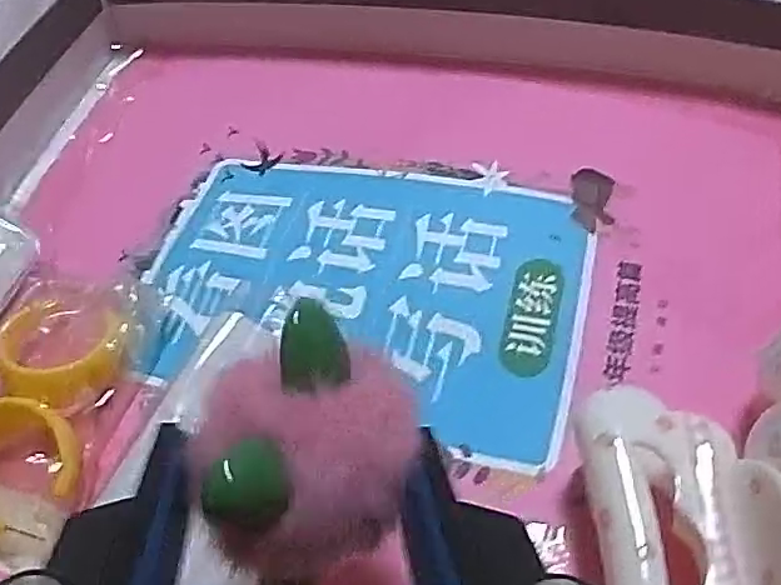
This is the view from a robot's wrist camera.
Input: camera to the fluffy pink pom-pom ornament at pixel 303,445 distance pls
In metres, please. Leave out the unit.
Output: 0.111
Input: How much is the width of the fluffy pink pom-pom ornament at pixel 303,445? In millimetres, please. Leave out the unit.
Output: 38
